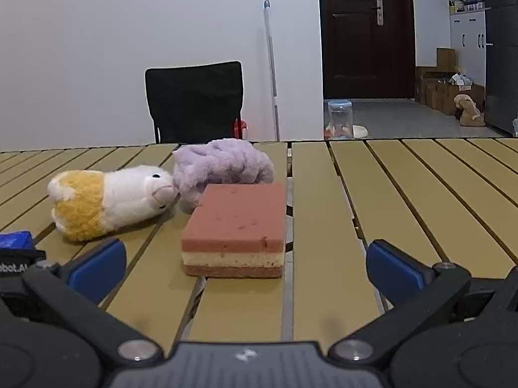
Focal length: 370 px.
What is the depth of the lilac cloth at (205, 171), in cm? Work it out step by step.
True size ≈ 8.8 cm
Endpoints: (174, 183), (261, 151)
Size in the image = √((261 - 174)² + (183 - 151)²) = 93 px
Depth = focal length · true size / size in the image = 370 · 8.8 / 93 = 35.0 cm
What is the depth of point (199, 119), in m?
1.314
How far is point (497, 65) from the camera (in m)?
2.265
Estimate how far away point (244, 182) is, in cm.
35.2
